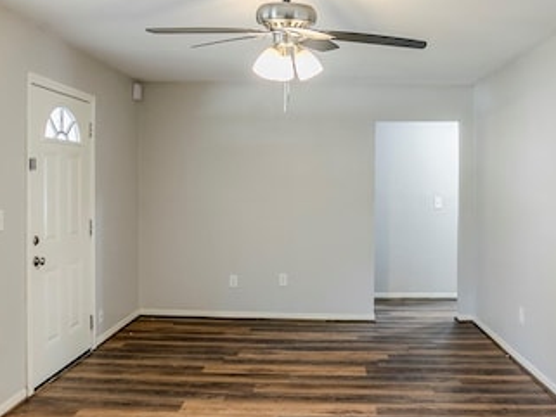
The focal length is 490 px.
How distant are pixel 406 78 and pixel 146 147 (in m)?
2.72

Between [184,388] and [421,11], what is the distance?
2.88 meters

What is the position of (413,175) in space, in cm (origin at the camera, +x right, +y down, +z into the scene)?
(166, -41, 581)

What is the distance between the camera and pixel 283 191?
5.03 m

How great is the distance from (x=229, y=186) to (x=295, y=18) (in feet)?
9.82

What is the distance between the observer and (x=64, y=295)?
378 centimetres

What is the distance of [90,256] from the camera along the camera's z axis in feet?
13.7

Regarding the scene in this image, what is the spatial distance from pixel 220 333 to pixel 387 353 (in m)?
1.57

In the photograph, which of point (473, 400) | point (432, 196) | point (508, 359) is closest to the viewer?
point (473, 400)

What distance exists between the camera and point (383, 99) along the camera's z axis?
489 centimetres

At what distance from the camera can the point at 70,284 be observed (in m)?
3.86

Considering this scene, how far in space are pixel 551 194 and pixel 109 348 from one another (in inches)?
144

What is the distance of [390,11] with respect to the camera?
109 inches

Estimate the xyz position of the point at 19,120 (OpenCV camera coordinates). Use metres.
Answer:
(-1.59, -0.56, 3.15)

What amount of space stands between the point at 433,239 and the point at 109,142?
380 centimetres

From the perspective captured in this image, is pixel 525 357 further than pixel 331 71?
No

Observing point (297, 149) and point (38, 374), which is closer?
point (38, 374)

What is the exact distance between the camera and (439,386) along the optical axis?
334 cm

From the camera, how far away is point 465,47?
3.50 metres

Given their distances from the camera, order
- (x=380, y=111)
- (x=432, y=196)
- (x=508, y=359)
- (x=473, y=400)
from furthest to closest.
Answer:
(x=432, y=196) → (x=380, y=111) → (x=508, y=359) → (x=473, y=400)

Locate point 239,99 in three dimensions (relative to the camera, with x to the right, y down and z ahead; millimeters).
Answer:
(-371, -1126, 5024)

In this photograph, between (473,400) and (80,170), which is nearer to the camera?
(473,400)

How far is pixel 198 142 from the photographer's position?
5097mm
